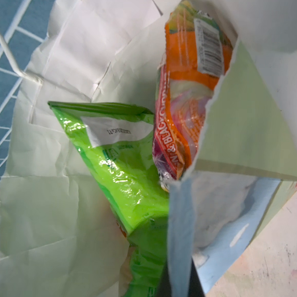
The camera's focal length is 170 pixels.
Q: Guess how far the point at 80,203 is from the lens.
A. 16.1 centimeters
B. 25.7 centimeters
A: B
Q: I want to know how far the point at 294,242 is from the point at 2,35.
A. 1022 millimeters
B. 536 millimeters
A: B
